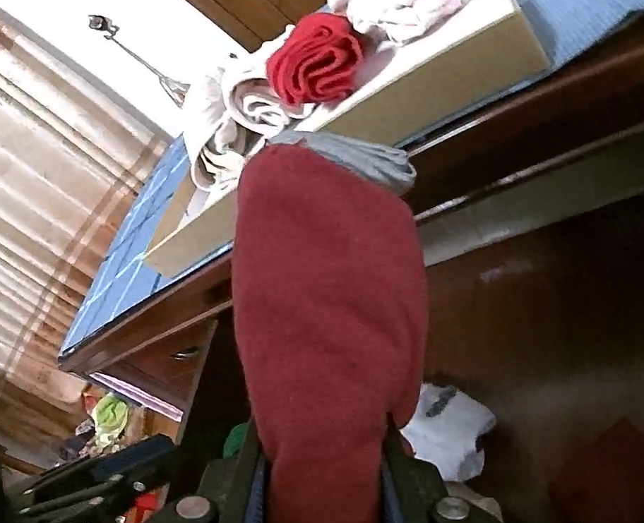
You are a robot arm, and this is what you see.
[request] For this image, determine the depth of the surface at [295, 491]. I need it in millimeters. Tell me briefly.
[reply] 84mm or so.
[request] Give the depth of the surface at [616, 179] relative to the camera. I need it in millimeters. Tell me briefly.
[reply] I'd estimate 241mm.
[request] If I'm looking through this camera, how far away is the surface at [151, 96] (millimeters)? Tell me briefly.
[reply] Close to 1408mm.
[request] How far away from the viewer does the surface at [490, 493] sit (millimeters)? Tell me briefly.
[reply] It's roughly 213mm from the lens.
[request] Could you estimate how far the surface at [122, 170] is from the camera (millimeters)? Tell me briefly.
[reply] That's 1400mm.
